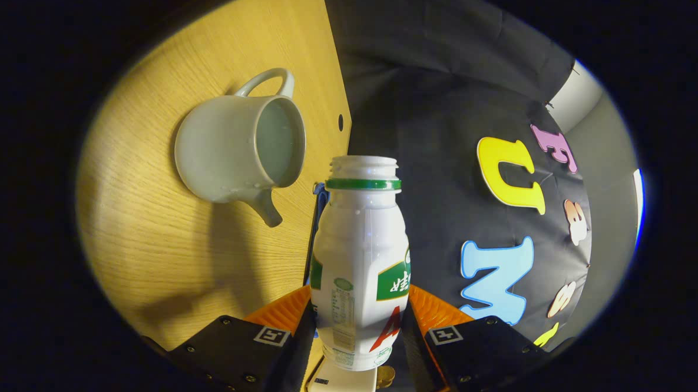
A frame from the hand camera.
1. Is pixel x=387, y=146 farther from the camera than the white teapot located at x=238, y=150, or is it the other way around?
Pixel x=387, y=146
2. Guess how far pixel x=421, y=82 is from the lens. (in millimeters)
544 millimeters
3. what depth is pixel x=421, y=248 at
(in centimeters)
43.1 centimeters
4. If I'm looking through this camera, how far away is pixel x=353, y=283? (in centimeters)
7.9 centimeters
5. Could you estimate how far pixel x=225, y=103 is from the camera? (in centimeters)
7.4 centimeters
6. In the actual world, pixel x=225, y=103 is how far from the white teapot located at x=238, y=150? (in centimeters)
3.8 centimeters
